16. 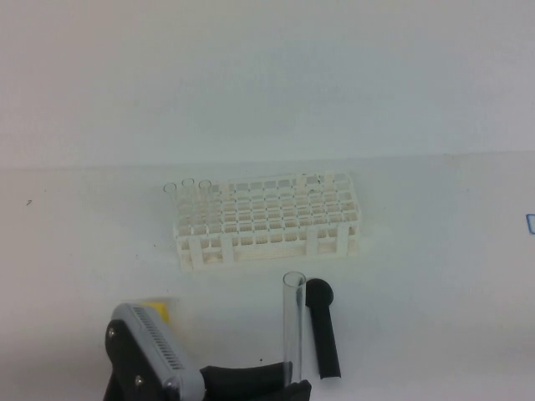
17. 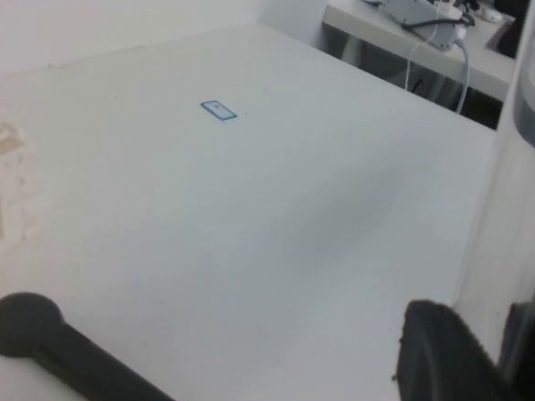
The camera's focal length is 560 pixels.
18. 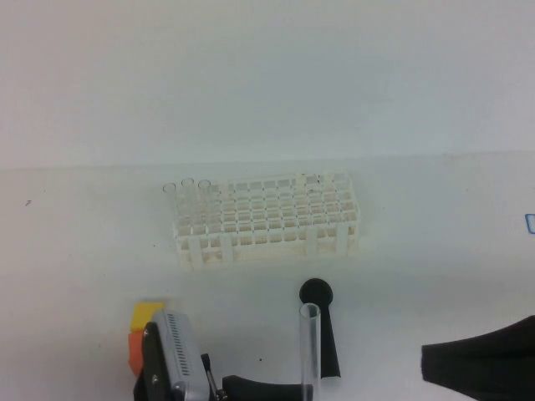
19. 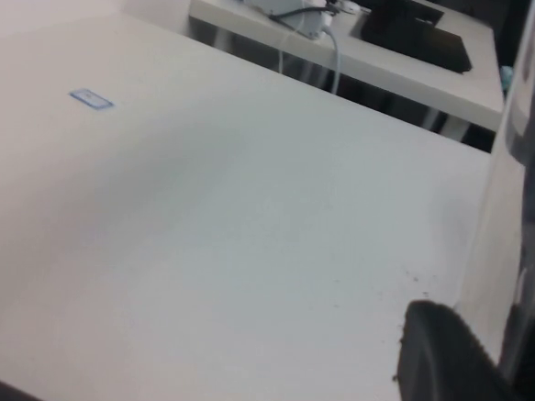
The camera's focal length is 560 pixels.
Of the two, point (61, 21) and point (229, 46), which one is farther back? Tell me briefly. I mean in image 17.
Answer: Depth comparison of point (61, 21) and point (229, 46): the farther is point (229, 46).
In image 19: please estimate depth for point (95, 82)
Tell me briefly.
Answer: The camera sees point (95, 82) at a depth of 0.594 m.
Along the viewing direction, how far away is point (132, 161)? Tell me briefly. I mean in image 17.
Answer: The distance between the lens and point (132, 161) is 0.512 m.
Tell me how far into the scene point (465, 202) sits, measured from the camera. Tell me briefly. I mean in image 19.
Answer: Seen from the camera, point (465, 202) lies at a depth of 0.578 m.
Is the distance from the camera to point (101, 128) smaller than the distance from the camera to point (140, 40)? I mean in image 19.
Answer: yes
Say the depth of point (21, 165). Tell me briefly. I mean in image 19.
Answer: Point (21, 165) appears at a camera distance of 0.420 m.
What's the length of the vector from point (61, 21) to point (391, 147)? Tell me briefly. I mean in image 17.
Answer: The real-world distance between point (61, 21) and point (391, 147) is approximately 0.385 m.
